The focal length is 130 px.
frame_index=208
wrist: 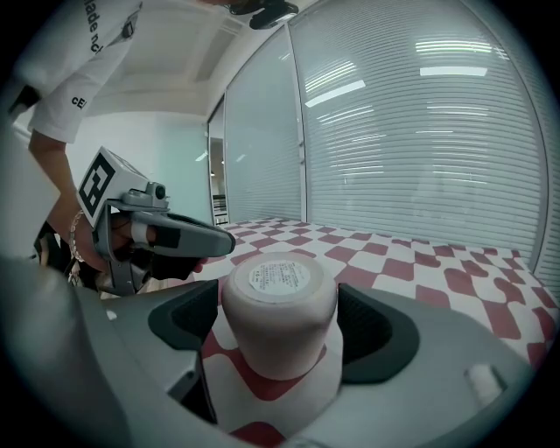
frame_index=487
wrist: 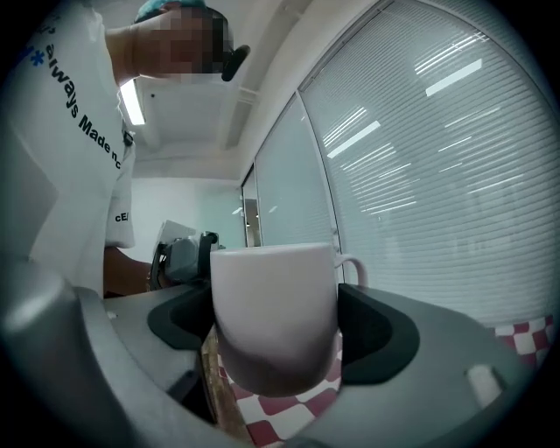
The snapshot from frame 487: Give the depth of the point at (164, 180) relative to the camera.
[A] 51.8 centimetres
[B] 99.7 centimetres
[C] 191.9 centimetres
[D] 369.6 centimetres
C

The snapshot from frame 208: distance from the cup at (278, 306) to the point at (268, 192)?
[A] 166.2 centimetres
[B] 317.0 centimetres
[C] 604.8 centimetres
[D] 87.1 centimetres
D

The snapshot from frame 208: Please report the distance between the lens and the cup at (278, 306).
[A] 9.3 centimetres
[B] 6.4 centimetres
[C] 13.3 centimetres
B

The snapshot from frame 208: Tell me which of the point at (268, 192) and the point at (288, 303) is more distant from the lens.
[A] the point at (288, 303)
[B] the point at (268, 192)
B

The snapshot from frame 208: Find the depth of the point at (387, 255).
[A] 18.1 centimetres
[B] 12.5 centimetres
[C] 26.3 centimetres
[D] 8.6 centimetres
C

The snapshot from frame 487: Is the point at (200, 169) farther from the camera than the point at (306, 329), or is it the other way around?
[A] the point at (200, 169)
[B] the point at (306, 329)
A

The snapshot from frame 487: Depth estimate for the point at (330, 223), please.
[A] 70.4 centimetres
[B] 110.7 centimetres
A

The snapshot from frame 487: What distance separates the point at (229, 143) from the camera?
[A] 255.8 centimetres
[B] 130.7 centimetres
A

